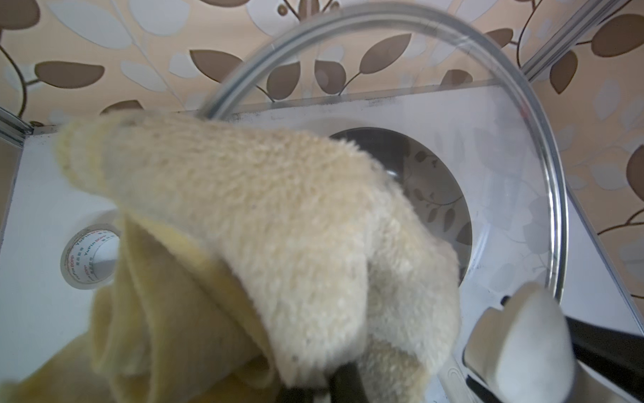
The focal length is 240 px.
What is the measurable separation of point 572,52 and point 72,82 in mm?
1046

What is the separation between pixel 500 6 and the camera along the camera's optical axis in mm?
452

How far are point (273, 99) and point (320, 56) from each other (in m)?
0.141

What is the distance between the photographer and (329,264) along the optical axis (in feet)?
0.226

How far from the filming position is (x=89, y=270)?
395mm

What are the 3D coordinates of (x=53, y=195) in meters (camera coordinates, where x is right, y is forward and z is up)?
(-0.494, 0.434, 0.011)

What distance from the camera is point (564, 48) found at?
54.5cm

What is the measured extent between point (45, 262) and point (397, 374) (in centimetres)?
58.6

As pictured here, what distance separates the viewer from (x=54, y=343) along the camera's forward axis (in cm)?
36.6

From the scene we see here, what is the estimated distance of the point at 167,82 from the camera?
46.0 centimetres

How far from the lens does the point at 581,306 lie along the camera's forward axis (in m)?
0.449

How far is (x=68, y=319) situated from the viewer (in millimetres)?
376

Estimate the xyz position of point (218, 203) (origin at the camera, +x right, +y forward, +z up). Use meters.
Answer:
(-0.028, 0.064, -0.001)

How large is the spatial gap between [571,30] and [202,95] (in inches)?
32.19

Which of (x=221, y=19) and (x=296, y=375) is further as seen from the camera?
(x=221, y=19)

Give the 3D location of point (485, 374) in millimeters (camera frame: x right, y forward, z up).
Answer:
(79, 115, -78)

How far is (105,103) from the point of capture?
18.72 inches

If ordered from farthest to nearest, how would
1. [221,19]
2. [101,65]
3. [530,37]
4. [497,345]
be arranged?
[530,37], [101,65], [221,19], [497,345]

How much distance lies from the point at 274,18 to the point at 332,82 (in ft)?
0.586

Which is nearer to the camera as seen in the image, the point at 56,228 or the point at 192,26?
the point at 192,26

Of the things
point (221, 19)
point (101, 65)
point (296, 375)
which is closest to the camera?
point (296, 375)

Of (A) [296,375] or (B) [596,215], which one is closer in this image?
(A) [296,375]
